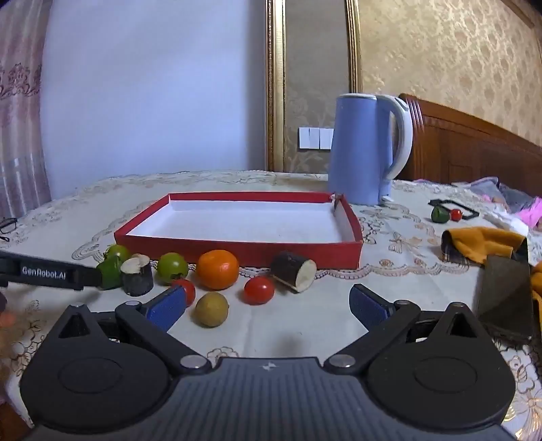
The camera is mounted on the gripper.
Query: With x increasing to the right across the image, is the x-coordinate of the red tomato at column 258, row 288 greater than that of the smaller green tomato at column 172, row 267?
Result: yes
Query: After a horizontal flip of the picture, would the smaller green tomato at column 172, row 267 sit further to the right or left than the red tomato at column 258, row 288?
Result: right
